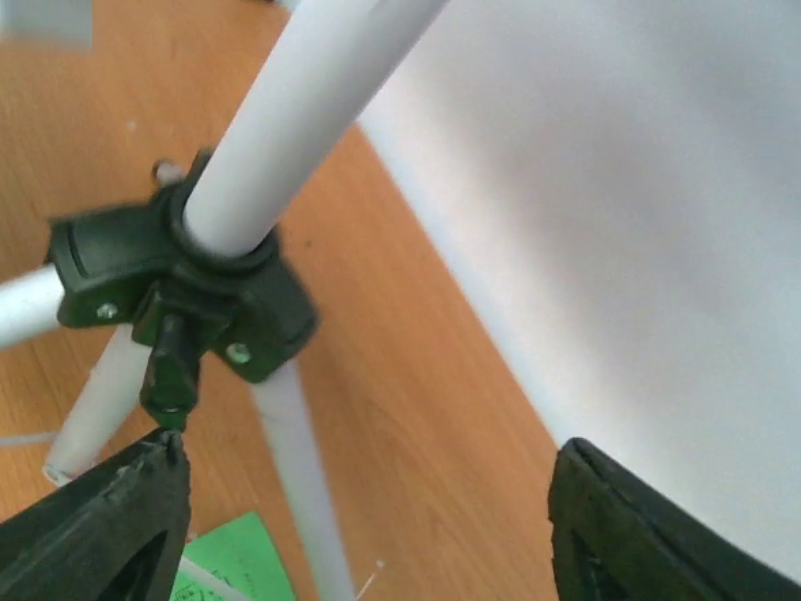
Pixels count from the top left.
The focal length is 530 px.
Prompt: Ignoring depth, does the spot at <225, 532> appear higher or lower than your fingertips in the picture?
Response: Lower.

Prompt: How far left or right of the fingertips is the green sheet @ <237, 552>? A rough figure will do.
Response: Left by 8 centimeters.

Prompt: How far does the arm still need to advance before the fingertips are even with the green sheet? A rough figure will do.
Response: 12 centimeters.

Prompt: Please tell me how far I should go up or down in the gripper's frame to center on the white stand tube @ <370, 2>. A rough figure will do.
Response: Up by 7 centimeters.

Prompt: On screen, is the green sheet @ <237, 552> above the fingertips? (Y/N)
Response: N.

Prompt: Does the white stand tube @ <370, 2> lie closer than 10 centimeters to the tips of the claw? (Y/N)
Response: Y.

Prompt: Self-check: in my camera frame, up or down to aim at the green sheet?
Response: Down.

